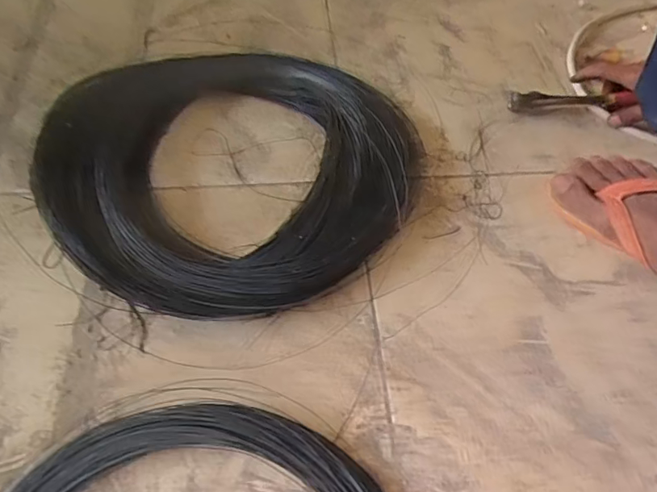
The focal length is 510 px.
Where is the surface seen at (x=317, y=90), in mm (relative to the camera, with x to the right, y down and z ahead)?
(-11, -151, 495)

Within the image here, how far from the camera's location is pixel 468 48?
62.0 cm

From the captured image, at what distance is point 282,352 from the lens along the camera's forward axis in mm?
412

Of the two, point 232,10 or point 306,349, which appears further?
point 232,10

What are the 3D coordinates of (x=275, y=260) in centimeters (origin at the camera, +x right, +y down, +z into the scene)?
(-4.4, 1.2, 42.3)

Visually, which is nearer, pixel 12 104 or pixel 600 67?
pixel 12 104

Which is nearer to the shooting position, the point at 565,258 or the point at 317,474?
the point at 317,474

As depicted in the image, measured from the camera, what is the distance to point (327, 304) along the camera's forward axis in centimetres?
43.5

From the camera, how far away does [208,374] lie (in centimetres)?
38.9

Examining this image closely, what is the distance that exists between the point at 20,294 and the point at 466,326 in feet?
1.226

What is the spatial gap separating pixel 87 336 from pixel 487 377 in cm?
32.6

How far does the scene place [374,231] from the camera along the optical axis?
0.460 meters

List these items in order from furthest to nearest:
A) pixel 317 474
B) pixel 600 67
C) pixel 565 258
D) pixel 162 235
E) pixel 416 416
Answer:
pixel 600 67 > pixel 565 258 > pixel 162 235 > pixel 416 416 > pixel 317 474

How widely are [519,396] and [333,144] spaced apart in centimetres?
26.5

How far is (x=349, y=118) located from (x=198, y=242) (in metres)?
0.181

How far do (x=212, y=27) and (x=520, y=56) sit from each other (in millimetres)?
374

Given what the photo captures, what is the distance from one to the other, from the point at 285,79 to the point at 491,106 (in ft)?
0.784

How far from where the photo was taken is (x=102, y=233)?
409 millimetres

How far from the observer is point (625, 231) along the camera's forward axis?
18.24 inches

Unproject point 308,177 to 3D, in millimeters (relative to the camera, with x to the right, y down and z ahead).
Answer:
(-20, -68, 503)

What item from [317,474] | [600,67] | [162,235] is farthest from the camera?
[600,67]

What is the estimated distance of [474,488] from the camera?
0.375 metres

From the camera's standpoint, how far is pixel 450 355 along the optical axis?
427 millimetres
